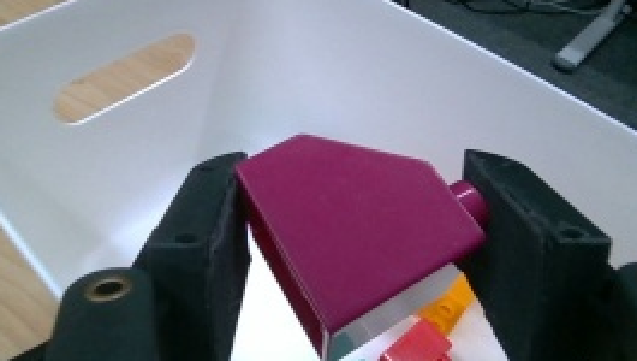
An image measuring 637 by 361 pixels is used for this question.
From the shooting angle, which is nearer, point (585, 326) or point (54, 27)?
point (585, 326)

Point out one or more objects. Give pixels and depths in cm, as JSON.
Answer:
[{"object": "magenta block", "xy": [356, 227], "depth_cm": 8.6}]

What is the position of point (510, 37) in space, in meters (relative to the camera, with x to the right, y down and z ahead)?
(0.632, -0.472, 1.701)

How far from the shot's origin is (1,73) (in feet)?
0.683

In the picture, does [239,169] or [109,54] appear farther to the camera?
[109,54]

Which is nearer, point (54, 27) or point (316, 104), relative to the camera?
point (54, 27)

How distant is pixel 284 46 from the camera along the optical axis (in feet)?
0.960

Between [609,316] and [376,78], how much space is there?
8.30 inches

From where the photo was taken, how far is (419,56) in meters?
0.242

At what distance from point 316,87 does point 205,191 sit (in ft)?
0.726

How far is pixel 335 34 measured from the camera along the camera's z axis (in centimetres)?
26.9

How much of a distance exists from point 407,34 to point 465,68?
0.032 m

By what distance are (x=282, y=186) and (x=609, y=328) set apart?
0.052 m

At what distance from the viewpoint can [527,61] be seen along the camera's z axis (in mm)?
1623

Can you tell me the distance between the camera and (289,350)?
279 millimetres

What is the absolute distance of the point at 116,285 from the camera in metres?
0.067

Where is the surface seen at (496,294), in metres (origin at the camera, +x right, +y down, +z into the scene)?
(0.029, 0.019, 0.087)

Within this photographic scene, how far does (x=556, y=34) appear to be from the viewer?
1.740m
